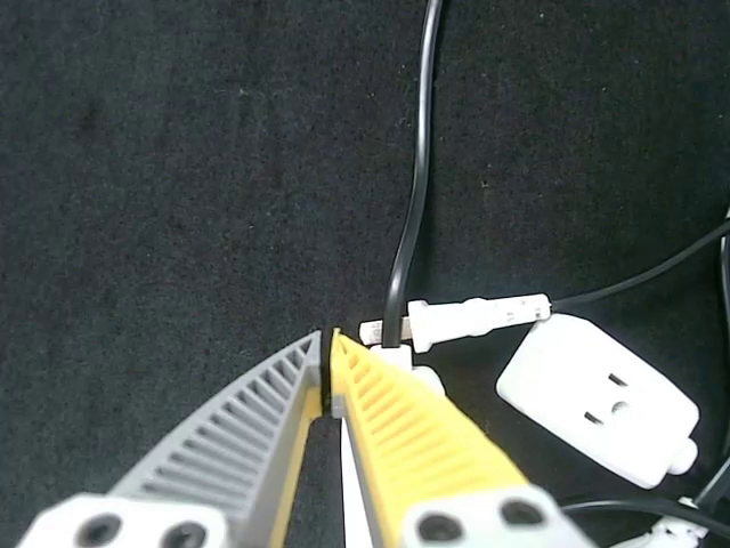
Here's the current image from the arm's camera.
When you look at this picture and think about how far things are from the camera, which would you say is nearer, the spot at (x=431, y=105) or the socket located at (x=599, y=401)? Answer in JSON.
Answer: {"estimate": "socket located at (x=599, y=401)"}
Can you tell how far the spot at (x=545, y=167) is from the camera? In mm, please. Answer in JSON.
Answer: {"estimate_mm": 162}
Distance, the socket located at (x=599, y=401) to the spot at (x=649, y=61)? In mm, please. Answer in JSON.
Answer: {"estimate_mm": 108}
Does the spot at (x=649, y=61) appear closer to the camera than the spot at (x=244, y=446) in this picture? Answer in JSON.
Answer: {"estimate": false}
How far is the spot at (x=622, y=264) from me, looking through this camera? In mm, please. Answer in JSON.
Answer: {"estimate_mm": 160}
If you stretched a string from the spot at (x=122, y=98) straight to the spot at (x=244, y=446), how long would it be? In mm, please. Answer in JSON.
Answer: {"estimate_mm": 127}
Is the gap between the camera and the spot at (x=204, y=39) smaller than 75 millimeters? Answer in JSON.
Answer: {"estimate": false}
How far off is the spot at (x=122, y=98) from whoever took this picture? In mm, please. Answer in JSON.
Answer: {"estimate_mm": 168}
